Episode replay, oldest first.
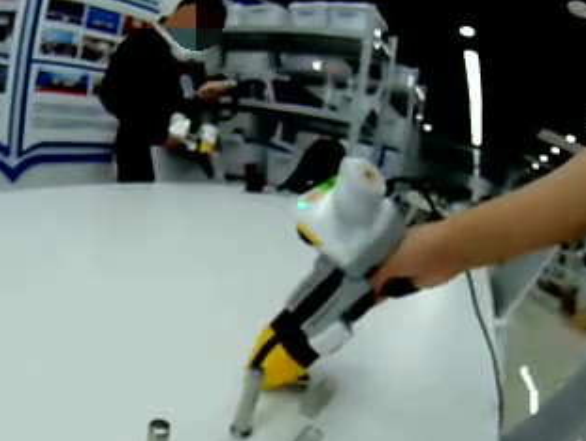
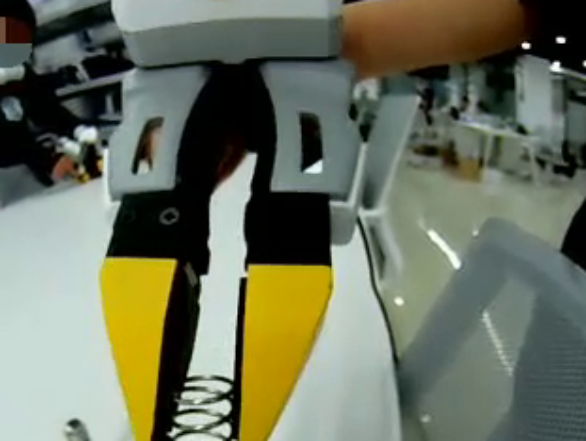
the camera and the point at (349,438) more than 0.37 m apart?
no
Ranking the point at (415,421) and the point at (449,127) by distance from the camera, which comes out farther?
point at (449,127)
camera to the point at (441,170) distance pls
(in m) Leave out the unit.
4.83
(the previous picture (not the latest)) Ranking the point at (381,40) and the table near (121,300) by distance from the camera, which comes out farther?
point at (381,40)
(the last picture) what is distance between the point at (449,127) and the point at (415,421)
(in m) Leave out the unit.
5.16
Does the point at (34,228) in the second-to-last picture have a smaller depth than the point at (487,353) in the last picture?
no
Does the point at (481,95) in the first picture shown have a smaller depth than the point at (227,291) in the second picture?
no
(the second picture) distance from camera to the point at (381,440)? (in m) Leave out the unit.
0.27
